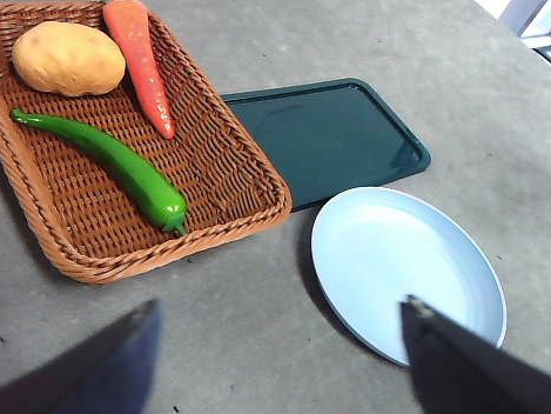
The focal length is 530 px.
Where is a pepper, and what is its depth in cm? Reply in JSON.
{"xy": [115, 164], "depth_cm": 42.7}
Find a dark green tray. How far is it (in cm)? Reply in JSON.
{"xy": [328, 139], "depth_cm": 60.1}
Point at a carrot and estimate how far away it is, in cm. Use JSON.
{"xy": [142, 47], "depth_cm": 49.1}
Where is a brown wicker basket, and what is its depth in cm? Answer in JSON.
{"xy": [227, 166], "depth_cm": 46.5}
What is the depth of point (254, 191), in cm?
45.0
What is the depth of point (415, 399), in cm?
43.1
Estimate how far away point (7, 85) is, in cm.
47.6
